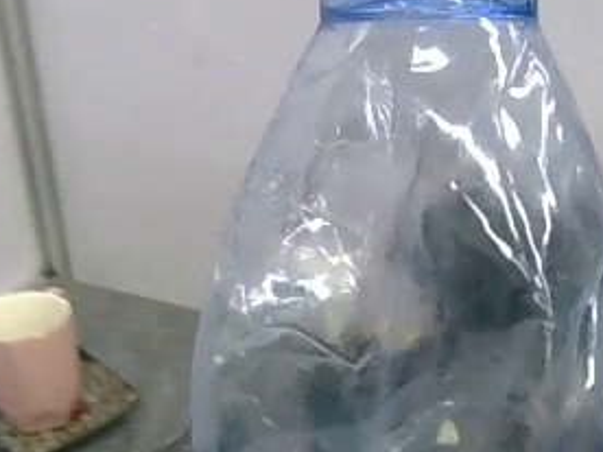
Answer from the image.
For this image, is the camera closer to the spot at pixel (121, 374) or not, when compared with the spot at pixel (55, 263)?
Yes.

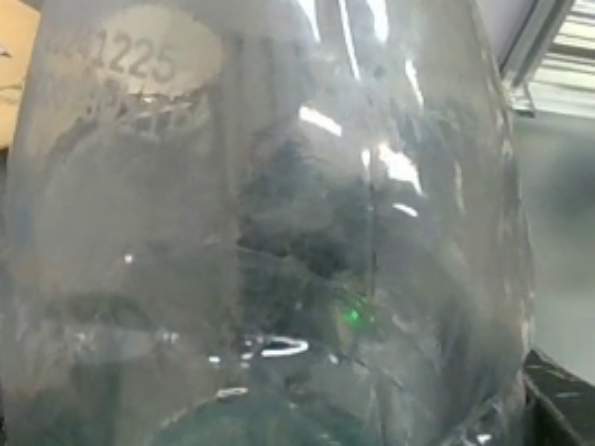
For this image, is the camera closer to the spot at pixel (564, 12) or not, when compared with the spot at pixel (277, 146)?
No.

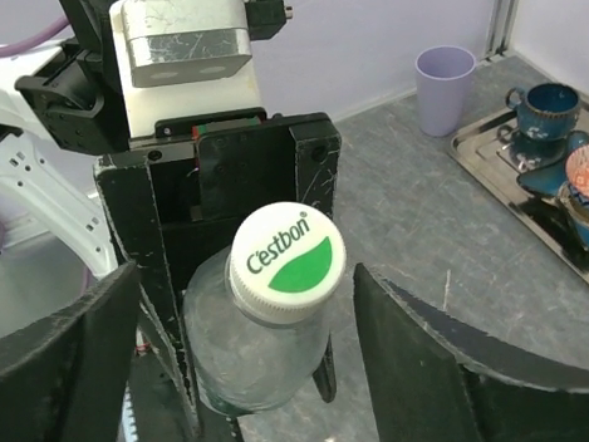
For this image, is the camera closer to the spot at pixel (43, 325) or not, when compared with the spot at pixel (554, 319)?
Yes.

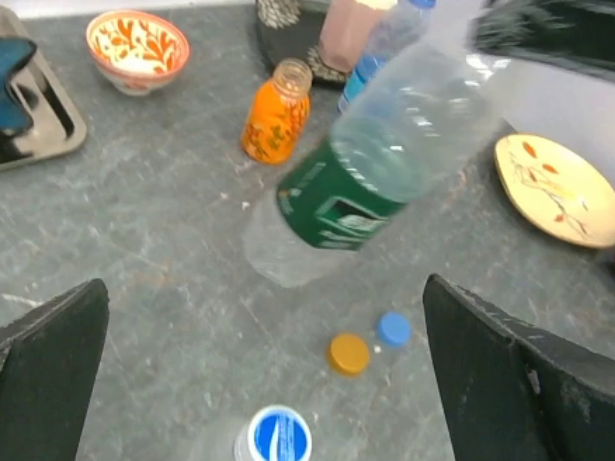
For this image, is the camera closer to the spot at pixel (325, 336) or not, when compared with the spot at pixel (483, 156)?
Yes.

